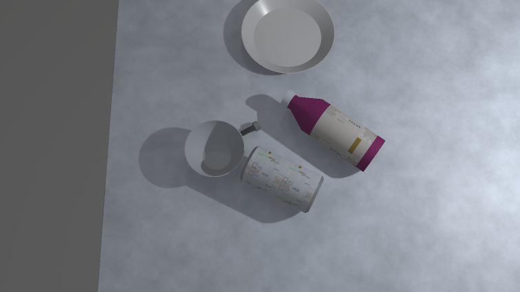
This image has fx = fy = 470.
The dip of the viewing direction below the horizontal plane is 71 deg.
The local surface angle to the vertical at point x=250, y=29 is 51 deg.
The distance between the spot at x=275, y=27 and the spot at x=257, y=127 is 20.7cm.
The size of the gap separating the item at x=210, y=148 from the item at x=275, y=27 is 13.1cm.
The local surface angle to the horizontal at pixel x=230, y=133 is 61 deg.
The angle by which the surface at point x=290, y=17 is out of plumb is 90 deg.
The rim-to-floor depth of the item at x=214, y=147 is 4.2cm.
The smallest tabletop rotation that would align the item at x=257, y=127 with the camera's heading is 60 deg.
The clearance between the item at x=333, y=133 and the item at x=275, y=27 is 3.9cm.
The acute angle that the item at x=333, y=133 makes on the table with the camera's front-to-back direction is 55 deg.
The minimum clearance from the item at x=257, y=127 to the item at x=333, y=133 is 4.9cm.
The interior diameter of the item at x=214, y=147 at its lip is 9.6cm.
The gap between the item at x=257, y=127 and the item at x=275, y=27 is 9.6cm.
